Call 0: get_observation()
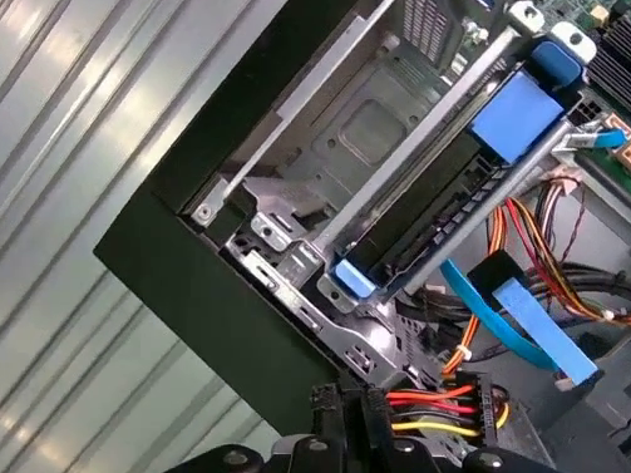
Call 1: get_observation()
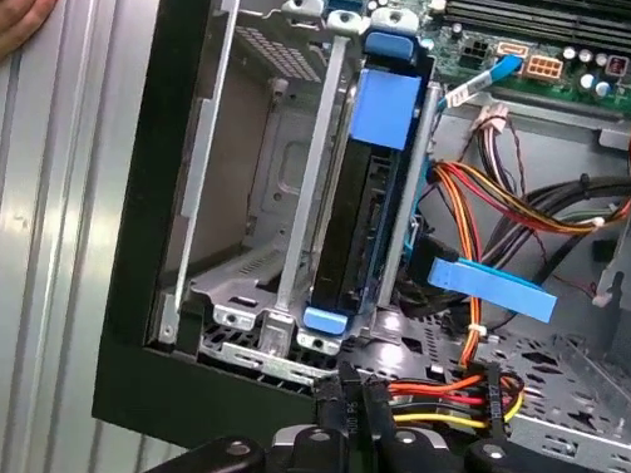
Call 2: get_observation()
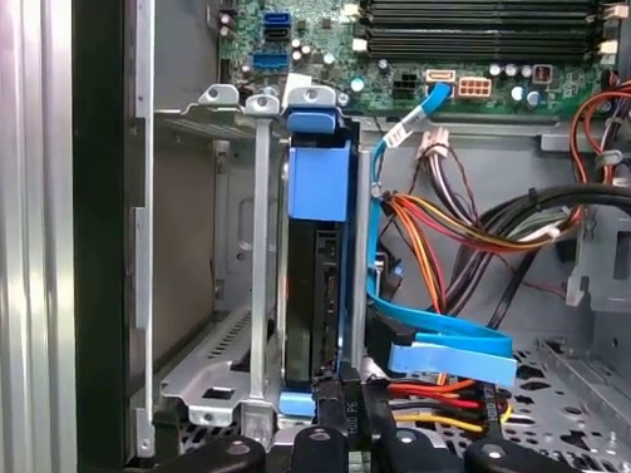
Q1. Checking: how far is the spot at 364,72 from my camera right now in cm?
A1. 30.5 centimetres

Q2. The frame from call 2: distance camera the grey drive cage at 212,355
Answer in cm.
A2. 24.3 centimetres

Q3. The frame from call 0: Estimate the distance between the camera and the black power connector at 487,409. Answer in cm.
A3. 17.1 centimetres

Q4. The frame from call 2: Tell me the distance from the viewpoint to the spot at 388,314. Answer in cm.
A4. 23.4 centimetres

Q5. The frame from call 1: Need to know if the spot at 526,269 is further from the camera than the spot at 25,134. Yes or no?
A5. no

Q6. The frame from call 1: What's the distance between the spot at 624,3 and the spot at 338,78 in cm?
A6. 20.7 centimetres

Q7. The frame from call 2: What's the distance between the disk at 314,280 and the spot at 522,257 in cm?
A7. 19.1 centimetres

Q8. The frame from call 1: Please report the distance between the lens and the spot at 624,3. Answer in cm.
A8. 27.9 centimetres

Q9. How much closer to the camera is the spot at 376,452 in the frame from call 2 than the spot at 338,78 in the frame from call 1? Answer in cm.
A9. 7.0 centimetres

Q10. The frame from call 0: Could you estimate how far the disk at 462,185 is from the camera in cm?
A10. 18.3 centimetres

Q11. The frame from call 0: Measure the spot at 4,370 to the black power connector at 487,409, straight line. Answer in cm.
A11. 39.3 centimetres

